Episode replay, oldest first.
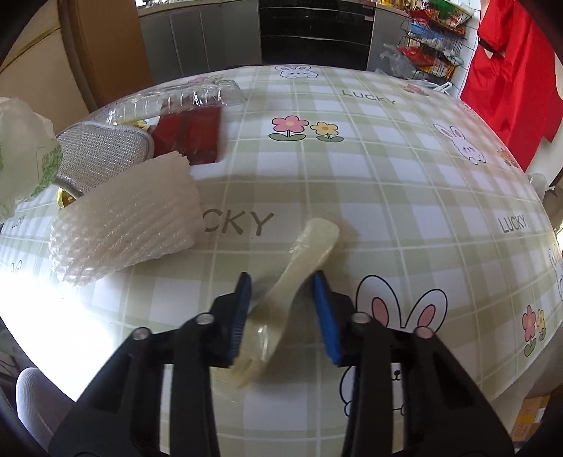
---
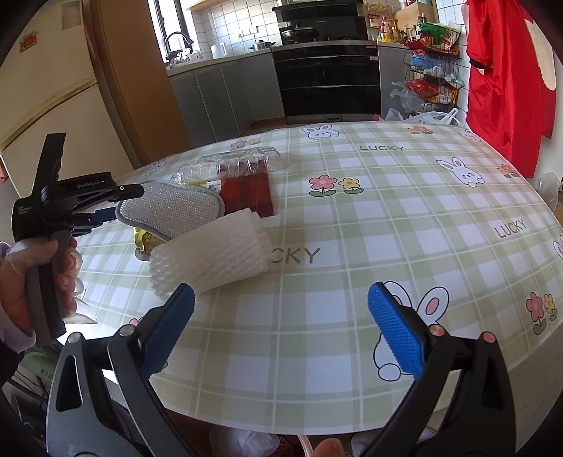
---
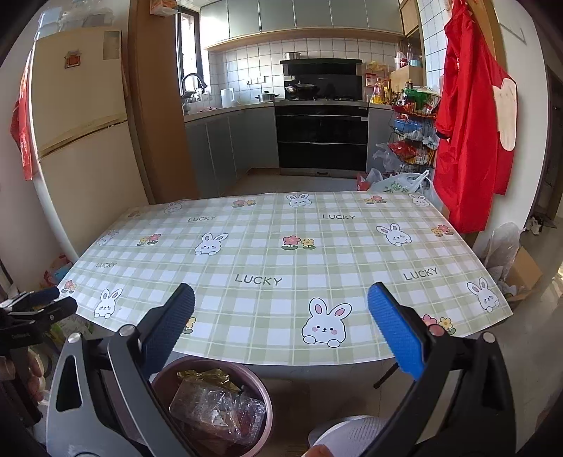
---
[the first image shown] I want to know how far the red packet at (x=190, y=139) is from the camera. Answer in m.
Approx. 0.196 metres
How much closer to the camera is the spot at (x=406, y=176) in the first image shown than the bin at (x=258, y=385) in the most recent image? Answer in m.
0.147 metres
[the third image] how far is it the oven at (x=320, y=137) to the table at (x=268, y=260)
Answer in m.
Approx. 1.841 metres
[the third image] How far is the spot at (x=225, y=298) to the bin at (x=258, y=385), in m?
Approx. 0.188 metres
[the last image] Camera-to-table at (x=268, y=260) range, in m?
Approx. 0.470 metres
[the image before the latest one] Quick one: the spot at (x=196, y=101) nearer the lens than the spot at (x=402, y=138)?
Nope
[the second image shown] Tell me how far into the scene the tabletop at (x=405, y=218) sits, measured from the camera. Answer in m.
Approx. 0.237 metres
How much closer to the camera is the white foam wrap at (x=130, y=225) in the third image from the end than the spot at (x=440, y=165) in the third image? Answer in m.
0.707 metres
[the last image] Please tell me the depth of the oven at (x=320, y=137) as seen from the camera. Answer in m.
Approx. 1.997 metres
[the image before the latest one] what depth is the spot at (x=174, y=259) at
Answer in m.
Approx. 0.184 metres
